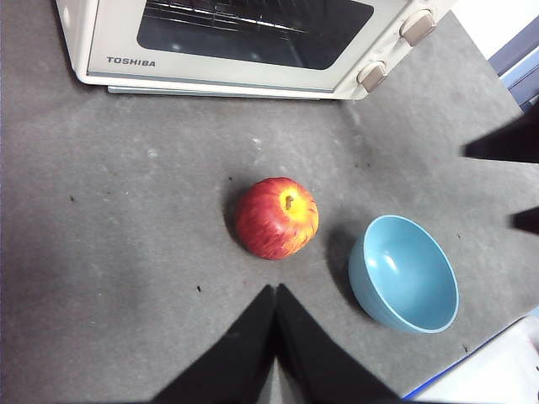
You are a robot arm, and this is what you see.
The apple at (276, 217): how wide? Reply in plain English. For the apple at (276, 217), the width is 3.0 in.
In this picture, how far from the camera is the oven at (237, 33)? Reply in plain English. Measured from the camera, the oven at (237, 33) is 13.8 in away.
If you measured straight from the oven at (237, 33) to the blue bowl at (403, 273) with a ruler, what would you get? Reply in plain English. The oven at (237, 33) and the blue bowl at (403, 273) sit about 12.1 in from each other.
